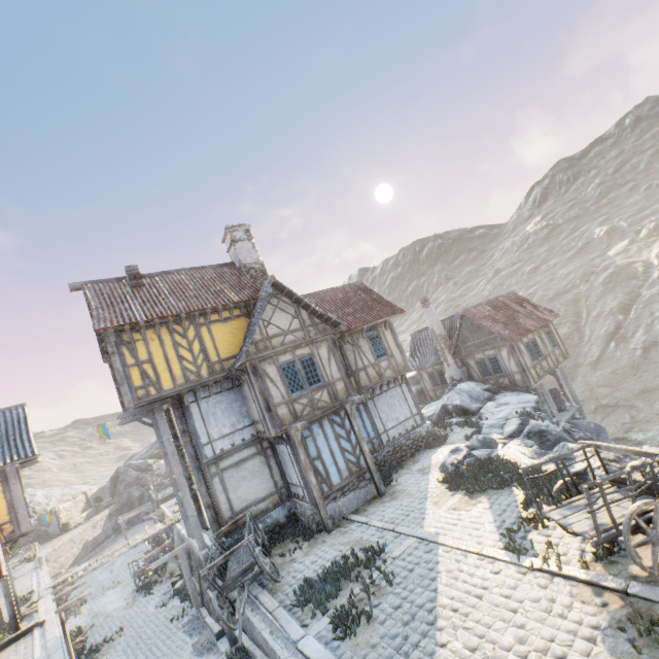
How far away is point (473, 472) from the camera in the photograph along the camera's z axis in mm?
11422

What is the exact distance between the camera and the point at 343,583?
29.2 ft

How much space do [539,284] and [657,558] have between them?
68800mm

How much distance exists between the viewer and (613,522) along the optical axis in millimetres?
5754

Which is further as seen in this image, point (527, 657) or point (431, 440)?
point (431, 440)

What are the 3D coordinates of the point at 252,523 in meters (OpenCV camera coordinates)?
(-2.72, 6.89, 11.70)

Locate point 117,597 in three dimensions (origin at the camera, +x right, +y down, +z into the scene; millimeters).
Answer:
(-14580, 18482, 22703)

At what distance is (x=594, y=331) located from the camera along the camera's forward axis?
4278 centimetres

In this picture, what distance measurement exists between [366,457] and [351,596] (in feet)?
18.4

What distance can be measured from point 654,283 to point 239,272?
52036mm

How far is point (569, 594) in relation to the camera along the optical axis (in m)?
5.98

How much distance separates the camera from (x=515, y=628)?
5766mm

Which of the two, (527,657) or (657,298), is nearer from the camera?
(527,657)

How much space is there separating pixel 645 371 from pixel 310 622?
4161 centimetres

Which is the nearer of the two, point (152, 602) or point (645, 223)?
point (152, 602)

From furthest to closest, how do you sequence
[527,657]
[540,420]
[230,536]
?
[540,420] > [230,536] > [527,657]

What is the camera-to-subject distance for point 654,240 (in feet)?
169

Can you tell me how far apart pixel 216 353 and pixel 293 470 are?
584 centimetres

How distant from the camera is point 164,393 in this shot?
12625 mm

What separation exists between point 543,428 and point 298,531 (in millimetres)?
10569

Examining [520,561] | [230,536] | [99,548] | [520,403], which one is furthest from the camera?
[99,548]

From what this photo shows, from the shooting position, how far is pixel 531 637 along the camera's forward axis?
5.50 metres

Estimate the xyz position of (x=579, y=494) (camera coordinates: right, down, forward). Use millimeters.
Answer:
(5467, 3619, 7215)
